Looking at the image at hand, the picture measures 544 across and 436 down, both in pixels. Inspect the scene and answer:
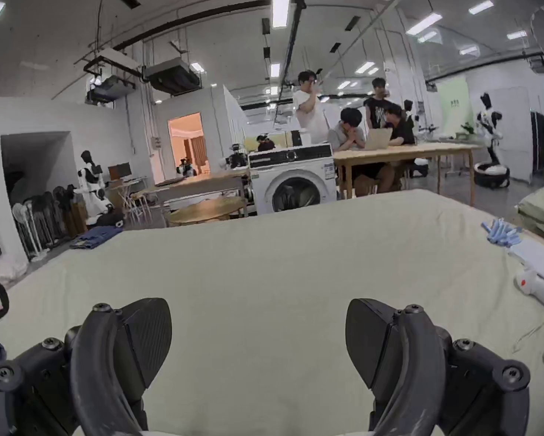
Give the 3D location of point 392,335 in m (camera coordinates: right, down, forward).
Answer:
(0.054, 0.053, 0.076)

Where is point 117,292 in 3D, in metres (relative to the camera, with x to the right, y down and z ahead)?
(-0.426, 0.216, 0.459)

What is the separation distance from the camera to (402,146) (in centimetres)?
181.4

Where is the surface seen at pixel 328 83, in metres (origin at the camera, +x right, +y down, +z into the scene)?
(2.373, -5.295, 7.113)

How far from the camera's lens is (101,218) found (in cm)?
281.9

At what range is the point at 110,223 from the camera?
9.508ft

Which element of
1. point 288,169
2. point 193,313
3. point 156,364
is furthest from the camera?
point 288,169

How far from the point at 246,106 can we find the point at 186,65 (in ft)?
10.91

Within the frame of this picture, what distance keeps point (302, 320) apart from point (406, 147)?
1953 millimetres

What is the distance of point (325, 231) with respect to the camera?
69.7 centimetres

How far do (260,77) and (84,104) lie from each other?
6.09m

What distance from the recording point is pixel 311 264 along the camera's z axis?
1.714 ft

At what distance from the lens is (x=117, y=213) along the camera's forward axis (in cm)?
311.1

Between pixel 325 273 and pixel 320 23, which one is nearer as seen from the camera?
pixel 325 273

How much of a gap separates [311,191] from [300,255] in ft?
3.25

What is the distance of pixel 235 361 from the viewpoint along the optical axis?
0.28 meters

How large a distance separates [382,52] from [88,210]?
370.30 inches

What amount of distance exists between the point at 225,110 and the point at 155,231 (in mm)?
5834

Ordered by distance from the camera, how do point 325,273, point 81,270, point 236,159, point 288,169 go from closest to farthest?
point 325,273
point 81,270
point 288,169
point 236,159

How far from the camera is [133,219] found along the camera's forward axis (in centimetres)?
378.0

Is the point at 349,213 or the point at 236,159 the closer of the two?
the point at 349,213

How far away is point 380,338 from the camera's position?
8.4 centimetres

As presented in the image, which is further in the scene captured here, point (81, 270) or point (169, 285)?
point (81, 270)
